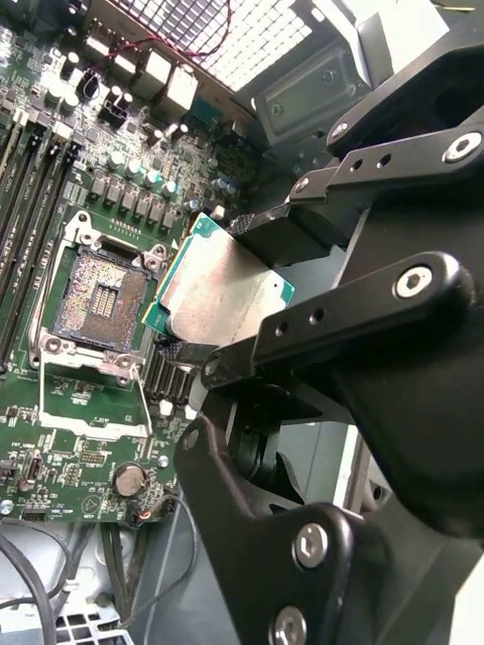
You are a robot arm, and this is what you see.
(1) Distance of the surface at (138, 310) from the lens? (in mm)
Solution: 278 millimeters
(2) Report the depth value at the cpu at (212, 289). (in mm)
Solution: 144 millimeters
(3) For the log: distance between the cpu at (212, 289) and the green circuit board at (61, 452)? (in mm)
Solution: 177 millimeters
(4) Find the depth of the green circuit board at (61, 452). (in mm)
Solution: 252 millimeters
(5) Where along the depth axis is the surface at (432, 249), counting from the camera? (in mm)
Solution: 70 millimeters
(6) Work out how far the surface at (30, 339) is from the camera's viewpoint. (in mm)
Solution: 238 millimeters
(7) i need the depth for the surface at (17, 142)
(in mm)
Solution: 229 millimeters
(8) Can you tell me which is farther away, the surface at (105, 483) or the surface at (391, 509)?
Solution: The surface at (105, 483)
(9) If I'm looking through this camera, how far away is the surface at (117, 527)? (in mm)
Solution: 286 millimeters
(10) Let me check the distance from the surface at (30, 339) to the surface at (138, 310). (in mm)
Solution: 70 millimeters
